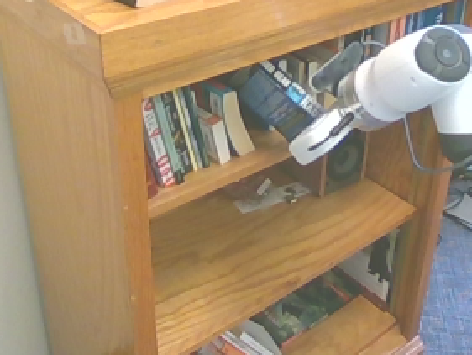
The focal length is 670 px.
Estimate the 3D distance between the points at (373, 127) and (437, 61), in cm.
15.4
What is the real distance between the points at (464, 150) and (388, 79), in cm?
13.1
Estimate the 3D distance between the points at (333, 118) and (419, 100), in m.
0.136
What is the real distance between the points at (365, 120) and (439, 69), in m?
0.143
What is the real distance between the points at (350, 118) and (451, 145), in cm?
13.2
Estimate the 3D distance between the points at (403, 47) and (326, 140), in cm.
16.9
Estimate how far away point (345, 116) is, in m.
0.876
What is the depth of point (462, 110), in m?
0.819
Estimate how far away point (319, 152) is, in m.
0.884
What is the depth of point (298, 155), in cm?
91.6
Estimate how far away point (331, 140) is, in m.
0.876
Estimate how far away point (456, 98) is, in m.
0.824
